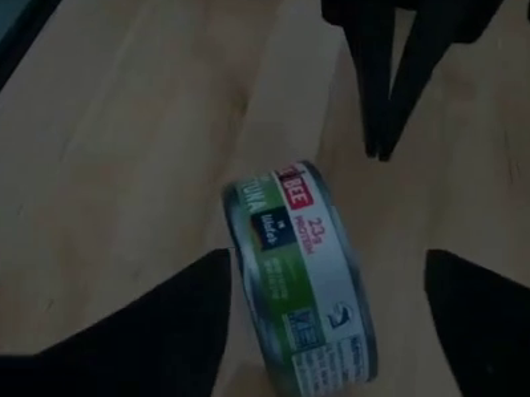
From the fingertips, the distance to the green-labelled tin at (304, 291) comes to 0.7in.
